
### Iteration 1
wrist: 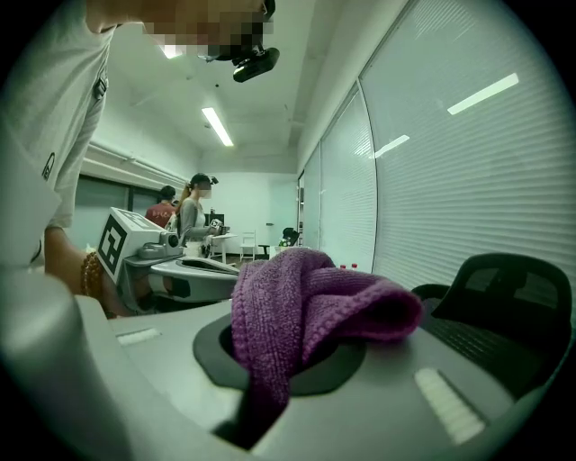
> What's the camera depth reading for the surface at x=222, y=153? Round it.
3.3 m.
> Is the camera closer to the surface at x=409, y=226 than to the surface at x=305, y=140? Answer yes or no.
Yes.
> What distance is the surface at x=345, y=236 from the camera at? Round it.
1.1 m.

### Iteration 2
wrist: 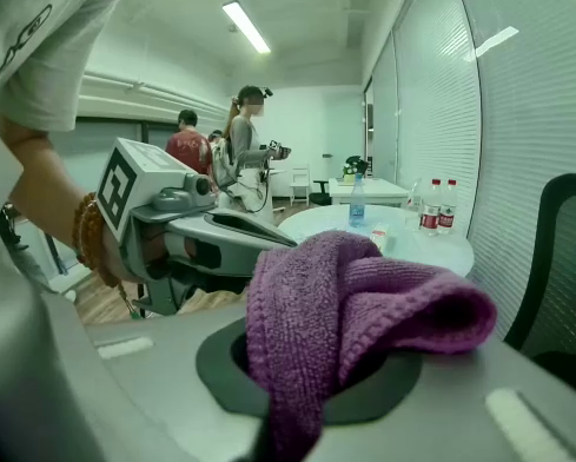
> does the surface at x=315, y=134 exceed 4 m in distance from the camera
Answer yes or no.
No.
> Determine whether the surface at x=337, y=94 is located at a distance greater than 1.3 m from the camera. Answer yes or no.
Yes.
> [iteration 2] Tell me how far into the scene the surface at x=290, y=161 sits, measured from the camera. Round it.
3.4 m.

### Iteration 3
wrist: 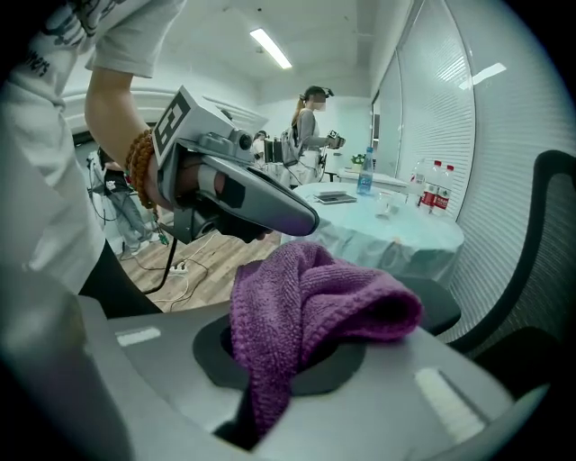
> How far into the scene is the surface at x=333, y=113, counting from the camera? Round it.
2.4 m.
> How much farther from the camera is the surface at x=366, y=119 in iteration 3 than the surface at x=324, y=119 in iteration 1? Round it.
0.7 m.
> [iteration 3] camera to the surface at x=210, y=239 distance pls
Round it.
1.5 m.

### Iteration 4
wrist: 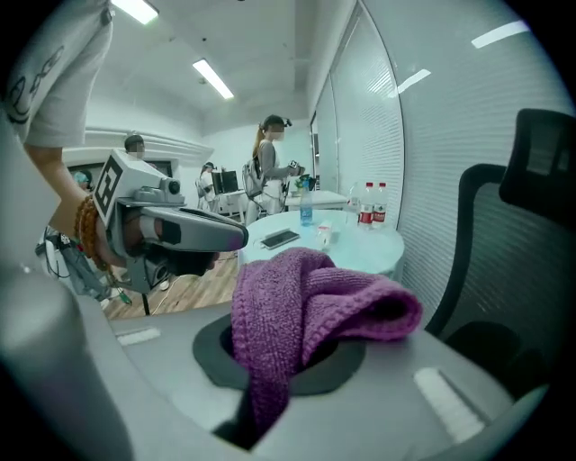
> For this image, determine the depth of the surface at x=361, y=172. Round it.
1.0 m.
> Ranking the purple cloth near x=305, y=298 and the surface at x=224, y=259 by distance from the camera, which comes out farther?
The surface at x=224, y=259.
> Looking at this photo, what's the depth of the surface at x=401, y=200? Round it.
0.6 m.
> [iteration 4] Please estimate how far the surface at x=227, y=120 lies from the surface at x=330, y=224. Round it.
4.0 m.
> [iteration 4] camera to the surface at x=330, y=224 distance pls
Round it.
0.5 m.
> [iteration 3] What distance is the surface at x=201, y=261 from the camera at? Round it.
1.1 m.
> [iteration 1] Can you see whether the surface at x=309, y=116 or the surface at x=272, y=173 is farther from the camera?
The surface at x=272, y=173.
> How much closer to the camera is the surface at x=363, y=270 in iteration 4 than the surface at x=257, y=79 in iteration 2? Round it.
2.5 m.
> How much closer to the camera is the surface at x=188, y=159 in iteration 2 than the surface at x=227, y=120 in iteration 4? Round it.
1.4 m.
